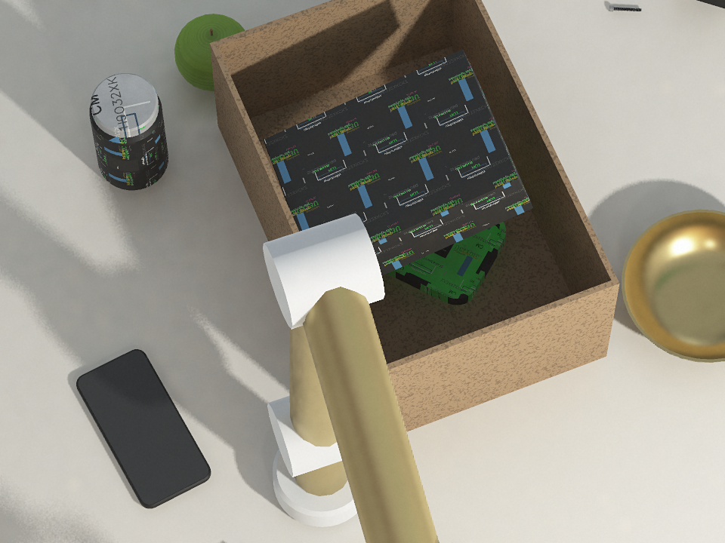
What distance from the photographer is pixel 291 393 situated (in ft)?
8.63

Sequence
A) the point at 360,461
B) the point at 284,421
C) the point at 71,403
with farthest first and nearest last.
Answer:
1. the point at 71,403
2. the point at 284,421
3. the point at 360,461

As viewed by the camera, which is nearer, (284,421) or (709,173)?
(284,421)

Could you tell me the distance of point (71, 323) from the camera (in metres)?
2.94

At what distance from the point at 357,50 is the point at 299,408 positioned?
500 mm

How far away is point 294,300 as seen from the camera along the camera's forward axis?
2337 millimetres

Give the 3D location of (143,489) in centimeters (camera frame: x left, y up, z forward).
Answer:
(20.8, -20.8, 285.3)

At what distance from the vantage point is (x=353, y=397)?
2322 mm

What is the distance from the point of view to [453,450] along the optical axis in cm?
287.8

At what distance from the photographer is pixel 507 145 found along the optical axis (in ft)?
9.78

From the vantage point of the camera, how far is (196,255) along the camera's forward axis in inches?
116.78

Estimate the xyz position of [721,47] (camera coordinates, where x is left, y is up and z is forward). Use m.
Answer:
(-0.367, 0.229, 3.064)

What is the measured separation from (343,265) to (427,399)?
1.685 ft

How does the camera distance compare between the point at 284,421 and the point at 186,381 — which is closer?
the point at 284,421

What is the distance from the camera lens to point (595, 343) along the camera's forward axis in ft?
9.44

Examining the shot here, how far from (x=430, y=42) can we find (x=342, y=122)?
23.7cm

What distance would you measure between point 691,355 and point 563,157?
0.26 m
